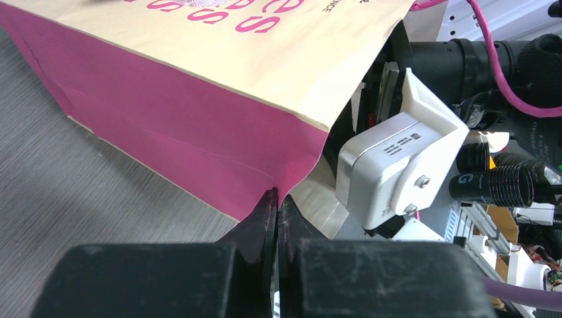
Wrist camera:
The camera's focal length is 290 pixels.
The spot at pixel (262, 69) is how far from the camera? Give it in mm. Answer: 104 mm
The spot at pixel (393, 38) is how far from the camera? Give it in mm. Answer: 156 mm
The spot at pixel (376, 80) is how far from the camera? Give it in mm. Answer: 179 mm
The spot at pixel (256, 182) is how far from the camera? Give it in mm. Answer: 140 mm
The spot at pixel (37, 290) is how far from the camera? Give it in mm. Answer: 255 mm
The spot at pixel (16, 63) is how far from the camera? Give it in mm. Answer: 265 mm
